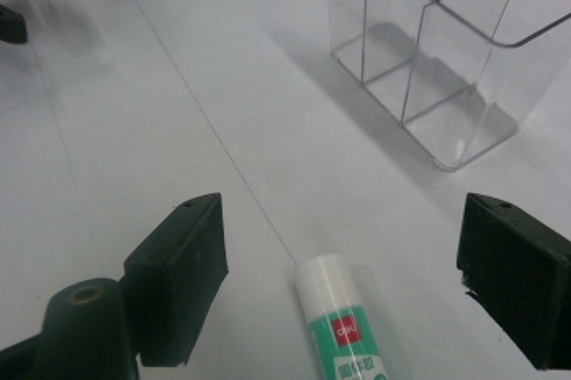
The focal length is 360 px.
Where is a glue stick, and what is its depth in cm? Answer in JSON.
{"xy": [352, 369], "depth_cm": 13.8}
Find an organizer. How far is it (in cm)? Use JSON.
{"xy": [457, 61], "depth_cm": 15.1}
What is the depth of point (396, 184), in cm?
20.4
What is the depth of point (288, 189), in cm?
20.8
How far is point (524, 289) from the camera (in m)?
0.075
